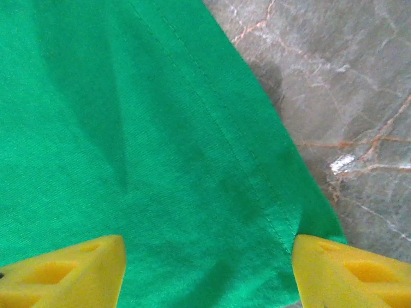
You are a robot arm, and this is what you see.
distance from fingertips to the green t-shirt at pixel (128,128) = 2 in
